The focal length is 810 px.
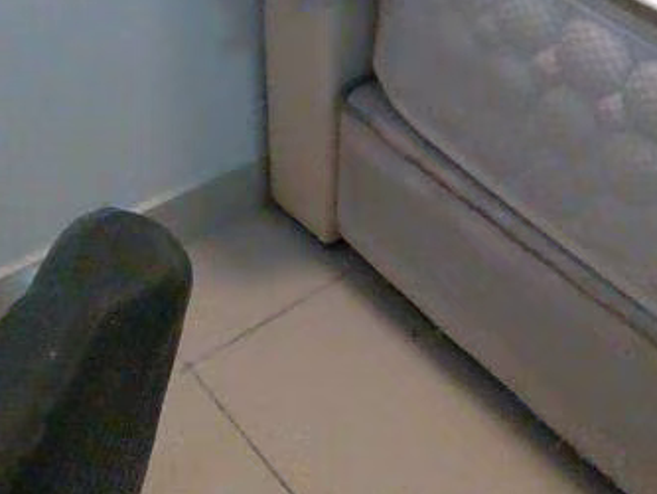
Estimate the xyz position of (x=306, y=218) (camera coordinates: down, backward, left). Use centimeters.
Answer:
(-3.7, -101.5, 2.7)

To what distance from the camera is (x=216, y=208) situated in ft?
3.35

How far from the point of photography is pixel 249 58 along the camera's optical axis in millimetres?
921

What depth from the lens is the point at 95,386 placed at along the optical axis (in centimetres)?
7.2

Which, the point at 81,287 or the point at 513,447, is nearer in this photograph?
the point at 81,287

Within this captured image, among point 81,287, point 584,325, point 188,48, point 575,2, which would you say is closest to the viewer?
point 81,287

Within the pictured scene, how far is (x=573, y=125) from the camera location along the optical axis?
0.63m

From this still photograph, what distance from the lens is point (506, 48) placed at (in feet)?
2.13

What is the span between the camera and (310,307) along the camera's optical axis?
96.0 cm

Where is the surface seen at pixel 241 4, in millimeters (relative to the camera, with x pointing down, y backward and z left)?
(-265, -872, 95)

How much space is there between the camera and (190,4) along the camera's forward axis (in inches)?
32.83

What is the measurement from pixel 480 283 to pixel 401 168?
0.466 ft

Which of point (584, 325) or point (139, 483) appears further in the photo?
point (584, 325)

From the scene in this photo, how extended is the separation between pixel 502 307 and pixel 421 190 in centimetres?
14.3

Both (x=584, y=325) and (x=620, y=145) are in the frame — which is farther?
(x=584, y=325)

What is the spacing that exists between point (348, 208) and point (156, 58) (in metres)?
0.27

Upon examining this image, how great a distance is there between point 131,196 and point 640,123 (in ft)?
1.90

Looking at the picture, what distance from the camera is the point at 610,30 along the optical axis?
0.57 metres

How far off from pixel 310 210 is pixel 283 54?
0.676ft

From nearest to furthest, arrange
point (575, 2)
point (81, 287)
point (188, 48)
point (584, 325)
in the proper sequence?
point (81, 287)
point (575, 2)
point (584, 325)
point (188, 48)

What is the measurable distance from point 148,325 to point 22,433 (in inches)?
0.88

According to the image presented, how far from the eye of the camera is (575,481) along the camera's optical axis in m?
0.81

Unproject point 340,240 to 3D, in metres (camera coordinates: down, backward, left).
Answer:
(-0.009, -1.032, -0.016)
